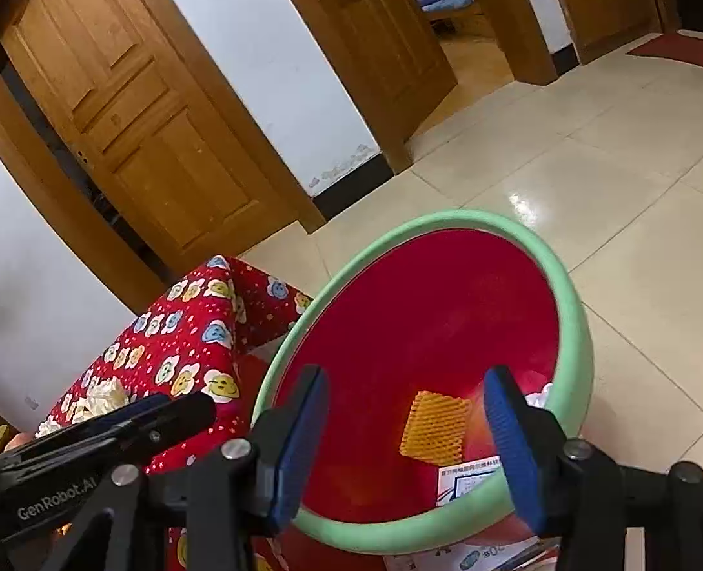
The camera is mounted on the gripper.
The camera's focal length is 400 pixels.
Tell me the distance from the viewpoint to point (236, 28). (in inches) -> The z-distance from the camera to point (236, 28) is 46.4 in.
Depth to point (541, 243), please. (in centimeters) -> The camera sees point (541, 243) at a depth of 21.8 cm.
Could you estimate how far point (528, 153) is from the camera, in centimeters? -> The distance between the lens and point (528, 153) is 126.3 cm.
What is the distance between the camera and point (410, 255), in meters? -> The z-distance from the camera to point (410, 255) is 0.328 m.
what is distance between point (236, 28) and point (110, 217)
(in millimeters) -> The distance of point (236, 28) from point (110, 217) is about 1227 mm.
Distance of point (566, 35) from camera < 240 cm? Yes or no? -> Yes.
